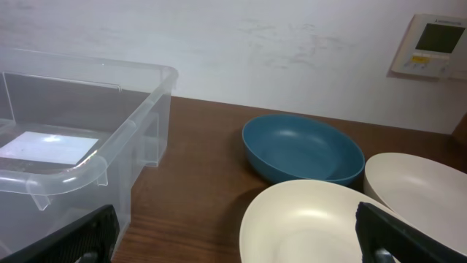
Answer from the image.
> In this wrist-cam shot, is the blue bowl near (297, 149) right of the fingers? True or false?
true
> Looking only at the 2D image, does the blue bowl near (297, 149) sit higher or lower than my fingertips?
higher
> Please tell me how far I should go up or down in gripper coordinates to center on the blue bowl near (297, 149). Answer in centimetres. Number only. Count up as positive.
-14.2
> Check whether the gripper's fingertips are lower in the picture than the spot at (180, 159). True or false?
true
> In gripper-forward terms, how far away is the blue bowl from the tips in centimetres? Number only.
31.3
